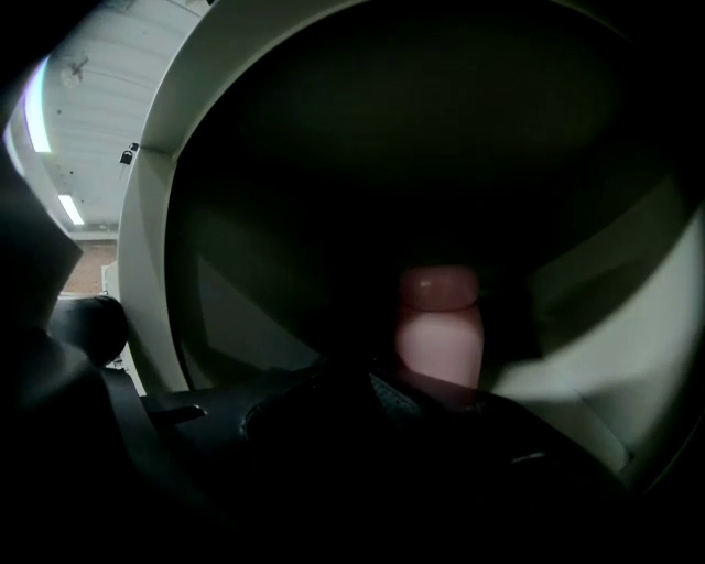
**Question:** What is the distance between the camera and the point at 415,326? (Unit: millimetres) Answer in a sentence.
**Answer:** It's about 111 millimetres away.

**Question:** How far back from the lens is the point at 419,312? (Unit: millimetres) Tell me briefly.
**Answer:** Roughly 112 millimetres from the viewpoint.

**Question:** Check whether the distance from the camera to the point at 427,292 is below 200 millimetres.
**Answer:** yes

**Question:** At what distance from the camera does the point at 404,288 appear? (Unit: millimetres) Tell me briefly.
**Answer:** Approximately 112 millimetres.

